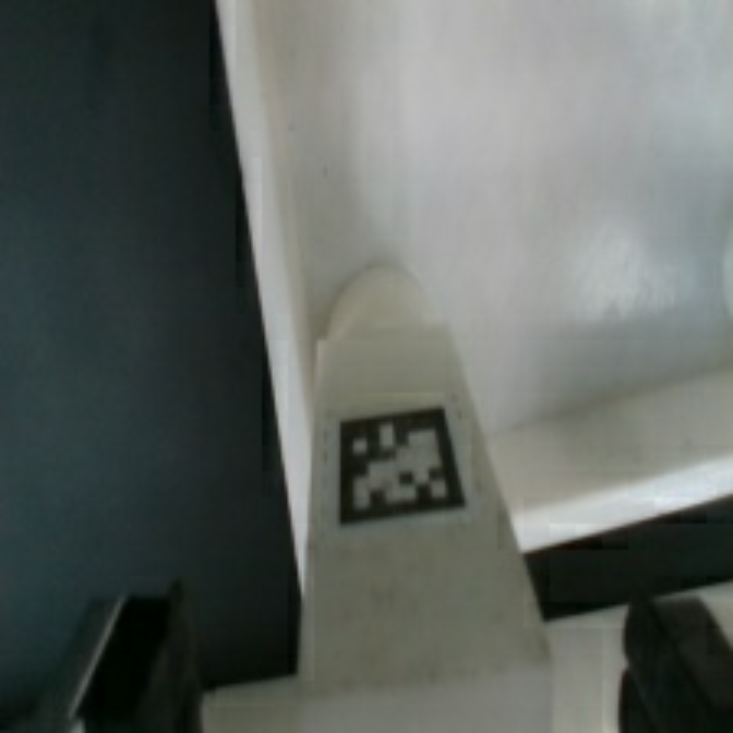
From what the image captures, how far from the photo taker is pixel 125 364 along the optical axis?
14.6cm

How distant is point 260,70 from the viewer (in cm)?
10.5

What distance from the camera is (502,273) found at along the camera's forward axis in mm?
144

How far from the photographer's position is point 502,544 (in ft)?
0.24

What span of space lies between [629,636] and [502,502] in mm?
24

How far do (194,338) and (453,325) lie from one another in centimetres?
7.3

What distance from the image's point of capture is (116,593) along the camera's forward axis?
0.536 feet

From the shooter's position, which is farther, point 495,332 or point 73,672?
point 495,332

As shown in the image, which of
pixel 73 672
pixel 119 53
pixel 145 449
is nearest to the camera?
pixel 73 672

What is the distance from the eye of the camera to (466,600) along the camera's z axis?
6.7 cm

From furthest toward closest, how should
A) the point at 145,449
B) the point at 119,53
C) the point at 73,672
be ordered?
1. the point at 145,449
2. the point at 119,53
3. the point at 73,672

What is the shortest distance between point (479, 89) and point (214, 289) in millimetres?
77

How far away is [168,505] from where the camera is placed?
6.18 inches

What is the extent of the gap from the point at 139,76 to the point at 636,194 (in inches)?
5.17

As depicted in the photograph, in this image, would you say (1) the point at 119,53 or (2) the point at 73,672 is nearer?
(2) the point at 73,672

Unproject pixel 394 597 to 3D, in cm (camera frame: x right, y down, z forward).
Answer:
(0.3, 1.7, 6.8)

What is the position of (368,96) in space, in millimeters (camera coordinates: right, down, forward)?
(-1, -38, 132)

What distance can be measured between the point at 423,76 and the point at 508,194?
29mm

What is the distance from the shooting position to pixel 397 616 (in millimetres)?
66

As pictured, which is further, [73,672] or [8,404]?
[8,404]

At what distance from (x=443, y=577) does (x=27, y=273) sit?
0.13 metres

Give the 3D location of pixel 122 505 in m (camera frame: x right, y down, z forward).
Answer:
(-0.075, 0.025, 0.156)

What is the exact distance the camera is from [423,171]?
0.14m
